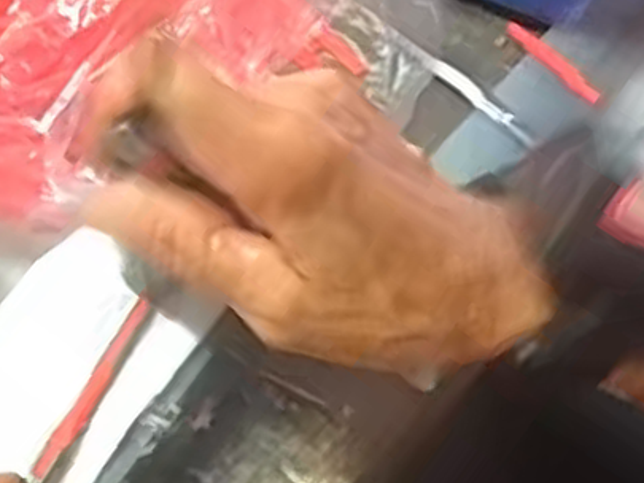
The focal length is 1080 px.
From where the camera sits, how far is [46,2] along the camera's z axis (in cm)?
36.4

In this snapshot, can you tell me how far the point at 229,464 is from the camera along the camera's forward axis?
34.2cm

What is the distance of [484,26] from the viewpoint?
44.9 centimetres

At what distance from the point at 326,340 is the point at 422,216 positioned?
0.038m

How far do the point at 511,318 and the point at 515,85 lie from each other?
17.2 cm

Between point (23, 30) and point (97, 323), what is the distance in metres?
0.115

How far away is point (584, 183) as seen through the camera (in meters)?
0.235

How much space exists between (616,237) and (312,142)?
0.069 meters

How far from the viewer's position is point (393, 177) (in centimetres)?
26.6

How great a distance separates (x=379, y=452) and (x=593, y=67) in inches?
7.25

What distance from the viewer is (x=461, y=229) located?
0.889 ft

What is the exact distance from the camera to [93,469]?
0.955 feet

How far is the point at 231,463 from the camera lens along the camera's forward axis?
0.342 metres

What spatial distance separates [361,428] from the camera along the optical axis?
34.8 cm

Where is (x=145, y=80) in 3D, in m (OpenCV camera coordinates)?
(-0.040, -0.036, 0.241)

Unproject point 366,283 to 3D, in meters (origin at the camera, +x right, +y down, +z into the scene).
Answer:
(0.010, 0.010, 0.256)

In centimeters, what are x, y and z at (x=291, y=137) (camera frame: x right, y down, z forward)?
(-0.7, -2.3, 24.5)
